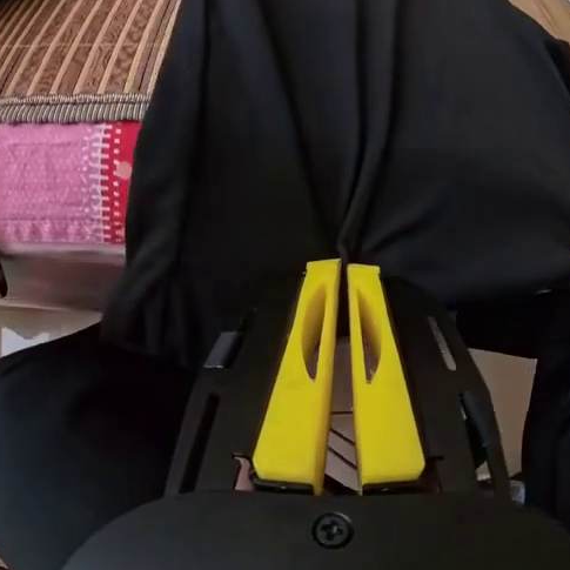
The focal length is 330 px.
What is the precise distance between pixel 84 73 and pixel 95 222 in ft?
0.261

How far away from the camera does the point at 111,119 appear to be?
137mm

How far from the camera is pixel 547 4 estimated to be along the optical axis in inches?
16.34

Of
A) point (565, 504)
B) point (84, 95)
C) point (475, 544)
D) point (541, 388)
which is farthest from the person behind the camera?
point (541, 388)

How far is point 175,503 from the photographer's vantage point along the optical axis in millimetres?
53

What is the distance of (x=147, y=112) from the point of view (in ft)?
0.452

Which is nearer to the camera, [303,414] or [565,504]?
[303,414]

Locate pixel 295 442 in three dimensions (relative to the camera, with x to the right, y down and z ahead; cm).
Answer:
(0.1, 3.4, 6.8)

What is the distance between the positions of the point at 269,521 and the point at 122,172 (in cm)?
15.2

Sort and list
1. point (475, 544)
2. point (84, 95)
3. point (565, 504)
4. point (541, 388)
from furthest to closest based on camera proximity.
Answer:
1. point (541, 388)
2. point (565, 504)
3. point (84, 95)
4. point (475, 544)

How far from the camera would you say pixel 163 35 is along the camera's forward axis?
0.152m

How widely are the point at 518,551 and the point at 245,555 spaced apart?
0.153ft

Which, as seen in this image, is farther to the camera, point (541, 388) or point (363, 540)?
point (541, 388)

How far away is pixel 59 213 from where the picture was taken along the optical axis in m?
0.144

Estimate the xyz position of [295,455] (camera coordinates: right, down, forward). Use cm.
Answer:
(0.1, 3.6, 6.5)

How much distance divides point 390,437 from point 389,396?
11mm

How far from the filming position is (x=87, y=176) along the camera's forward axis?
0.141 meters

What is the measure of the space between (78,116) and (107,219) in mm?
53

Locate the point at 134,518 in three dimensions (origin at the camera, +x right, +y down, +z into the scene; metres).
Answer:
(-0.030, 0.043, 0.051)

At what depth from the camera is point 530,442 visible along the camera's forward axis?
0.359m

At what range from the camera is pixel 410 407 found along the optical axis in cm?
7.1

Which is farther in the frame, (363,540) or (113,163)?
(113,163)

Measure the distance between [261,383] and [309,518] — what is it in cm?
3.7
